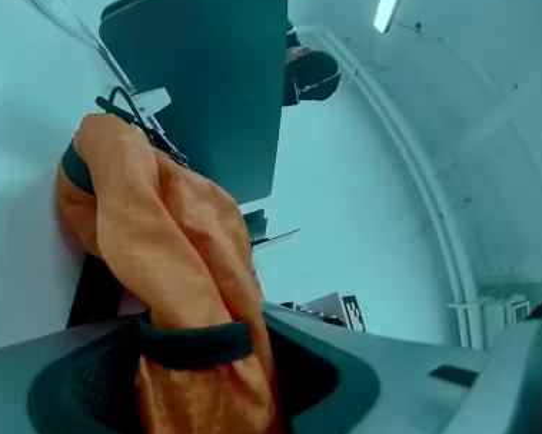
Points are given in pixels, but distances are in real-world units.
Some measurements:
How far from the spot at x=89, y=43 is the spot at x=359, y=115? Round it.
Answer:
My estimate is 2.9 meters.
Give me the difference in range between the spot at x=89, y=43 and the spot at x=20, y=262, the first being farther. Round it.
Answer:
by 0.1 meters
Under 5 meters from the camera, the spot at x=379, y=176?
Answer:
yes
is the spot at x=361, y=145 closer than 6 meters to the camera
Answer:
yes
Is the spot at x=359, y=115 out past 5 meters from the camera?
Answer:
no
In this picture, how far from the camera is the spot at x=356, y=62? Round it.
Answer:
Close to 2.5 meters.
Find the depth of the spot at x=349, y=164. Round it.
Answer:
Looks like 2.4 meters.
